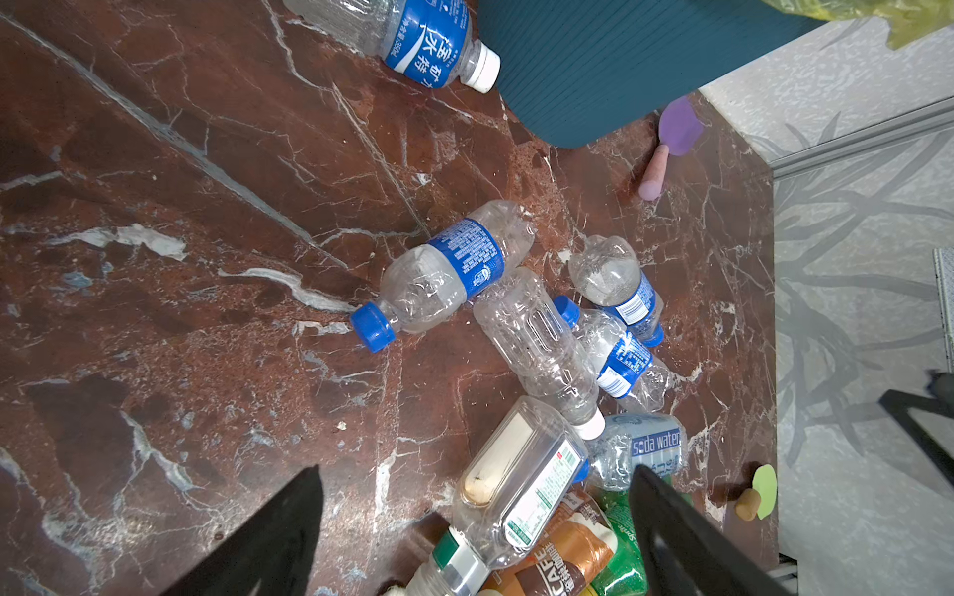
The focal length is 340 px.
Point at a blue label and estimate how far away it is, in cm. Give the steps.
Position in the image: (432, 32)
Edges: (399, 26), (461, 49)
Size in the image = √((461 − 399)² + (49 − 26)²) = 66 px
Real size ≈ 4.6 cm
Distance from the camera = focal length × real size ÷ size in the image = 340 × 4.6 ÷ 66 = 23.7 cm
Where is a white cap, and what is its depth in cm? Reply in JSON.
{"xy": [482, 79], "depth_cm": 28.5}
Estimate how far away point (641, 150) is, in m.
0.463
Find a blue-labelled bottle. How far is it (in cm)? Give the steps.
Position in the image: (445, 269)
Edges: (354, 330), (529, 222)
Size in the image = √((529 − 354)² + (330 − 222)²) = 206 px
Real size ≈ 15.4 cm
Distance from the camera = focal length × real size ÷ size in the image = 340 × 15.4 ÷ 206 = 25.4 cm
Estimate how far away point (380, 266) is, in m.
0.264
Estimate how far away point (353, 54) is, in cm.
26.8
